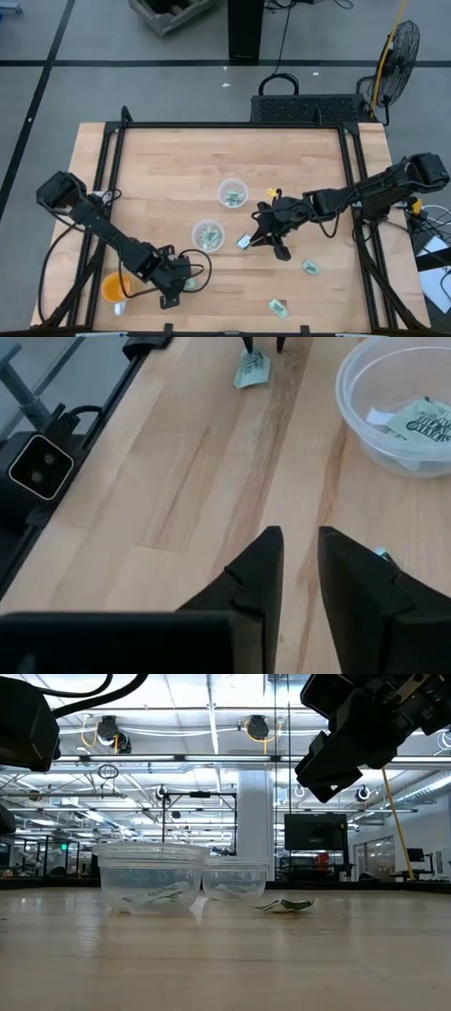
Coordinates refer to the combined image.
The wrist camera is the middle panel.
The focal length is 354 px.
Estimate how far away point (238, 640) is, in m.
0.036
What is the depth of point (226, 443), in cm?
28.8
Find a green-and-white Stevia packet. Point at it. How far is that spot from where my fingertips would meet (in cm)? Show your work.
Where the fingertips would meet: at (297, 540), depth ≈ 10.9 cm
Green-and-white Stevia packet: at (252, 369), depth ≈ 32.6 cm
Forward = object depth - fingertip depth = 32.6 - 10.9 = 21.7 cm
Right of the fingertips ≈ -2.1 cm
Down from the fingertips ≈ -12.1 cm
Distance = √(forward² + right² + down²) = √(21.7² + (-2.1)² + (-12.1)²) = 24.9 cm
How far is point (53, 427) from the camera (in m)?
0.301
